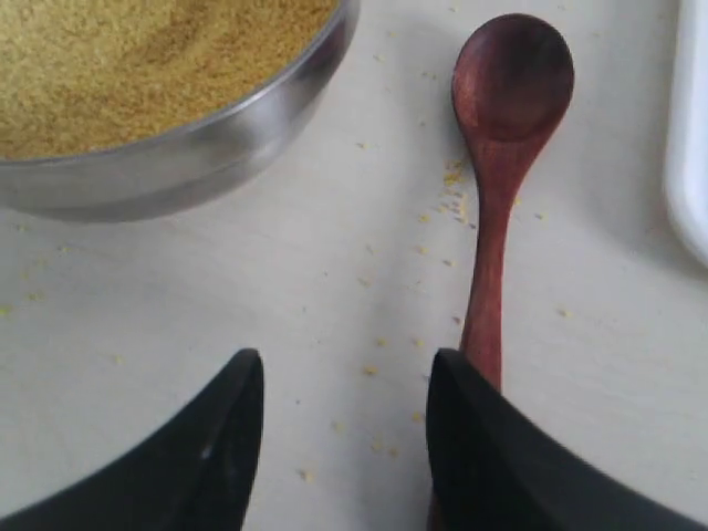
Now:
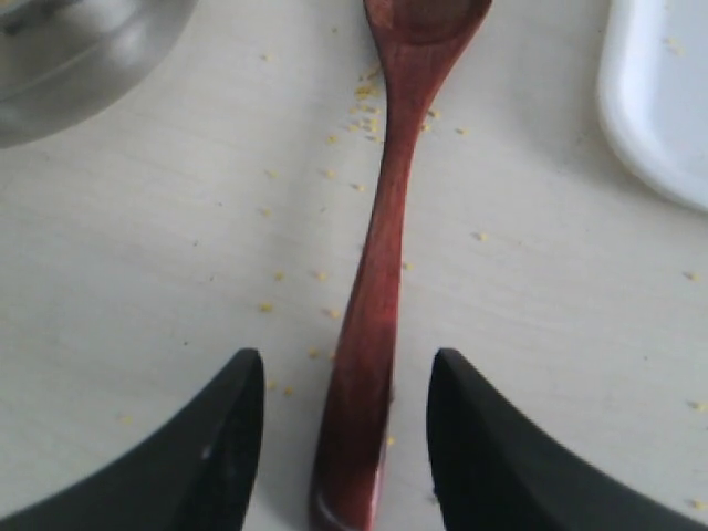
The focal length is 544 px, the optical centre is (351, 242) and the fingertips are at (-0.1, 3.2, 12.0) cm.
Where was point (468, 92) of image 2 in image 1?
[545, 182]
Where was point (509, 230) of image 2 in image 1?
[590, 309]
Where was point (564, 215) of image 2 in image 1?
[639, 297]
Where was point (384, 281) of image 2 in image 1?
[488, 352]
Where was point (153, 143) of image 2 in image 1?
[265, 217]
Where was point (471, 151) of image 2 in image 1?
[550, 234]
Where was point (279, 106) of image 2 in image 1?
[376, 188]
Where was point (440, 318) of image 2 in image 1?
[533, 388]
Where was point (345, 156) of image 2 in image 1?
[436, 234]
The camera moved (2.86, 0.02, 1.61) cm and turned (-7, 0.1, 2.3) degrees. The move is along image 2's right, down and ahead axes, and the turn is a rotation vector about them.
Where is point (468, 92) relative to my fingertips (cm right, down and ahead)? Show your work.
In image 1: (545, 182)
Lens distortion: small
Corrected for the turn = (545, 182) rotated by (7, -0.1, -2.3) degrees = (544, 106)
Parallax in x = 544 - 468 = 76 px
Pixels from centre = 544 - 351 = 193 px
Depth = (focal length * move right - pixels from centre * move ahead) / parallax = (544 * 2.86 - 193 * 1.61) / 76 = (1555.84 - 310.73) / 76 = 1245.11 / 76 = 16.4 cm
Right of the camera = (x - centre x) * depth / focal length = (468 - 351) * 16.4 / 544 = 3.5 cm
Down from the camera = (y - centre y) * depth / focal length = (92 - 242) * 16.4 / 544 = -4.5 cm
From the fingertips = (right, down, depth) - fingertips = (3.5, -4.5, 16.4) - (-0.1, 3.2, 12.0) = (3.6, -7.7, 4.4) cm
Would the fingertips close on that exact spot? no
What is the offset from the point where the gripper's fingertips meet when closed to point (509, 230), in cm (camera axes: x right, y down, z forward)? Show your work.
In image 1: (590, 309)
Lens distortion: small
Corrected for the turn = (590, 309) rotated by (7, -0.1, -2.3) degrees = (588, 233)
Parallax in x = 588 - 509 = 79 px
Pixels from centre = 588 - 351 = 237 px
Depth = (focal length * move right - pixels from centre * move ahead) / parallax = (544 * 2.86 - 237 * 1.61) / 79 = (1555.84 - 381.57) / 79 = 1174.27 / 79 = 14.9 cm
Right of the camera = (x - centre x) * depth / focal length = (509 - 351) * 14.9 / 544 = 4.3 cm
Down from the camera = (y - centre y) * depth / focal length = (230 - 242) * 14.9 / 544 = -0.3 cm
From the fingertips = (right, down, depth) - fingertips = (4.3, -0.3, 14.9) - (-0.1, 3.2, 12.0) = (4.4, -3.5, 2.9) cm
Would the fingertips close on that exact spot? no
